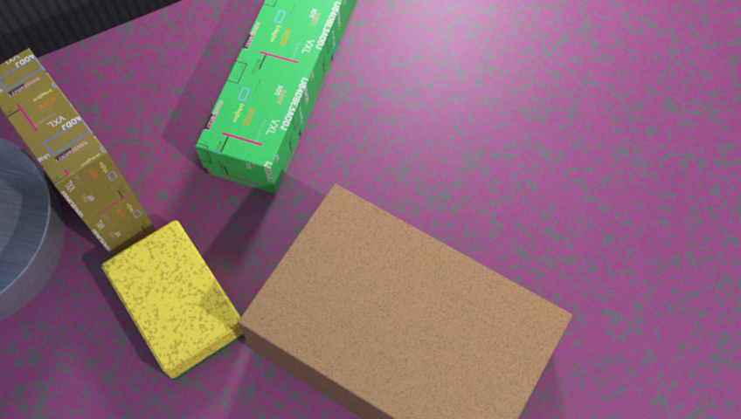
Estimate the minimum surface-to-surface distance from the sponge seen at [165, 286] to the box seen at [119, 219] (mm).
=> approximately 11mm
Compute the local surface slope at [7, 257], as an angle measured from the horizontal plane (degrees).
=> approximately 0 degrees
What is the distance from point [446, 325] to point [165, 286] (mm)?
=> approximately 206mm
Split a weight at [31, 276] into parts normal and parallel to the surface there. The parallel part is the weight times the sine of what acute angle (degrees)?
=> approximately 85 degrees
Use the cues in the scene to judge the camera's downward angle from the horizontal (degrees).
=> approximately 66 degrees
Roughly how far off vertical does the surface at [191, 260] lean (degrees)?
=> approximately 90 degrees
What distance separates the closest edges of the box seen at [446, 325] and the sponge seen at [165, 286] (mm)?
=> approximately 10mm
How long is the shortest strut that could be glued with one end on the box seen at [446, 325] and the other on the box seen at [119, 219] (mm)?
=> approximately 118mm
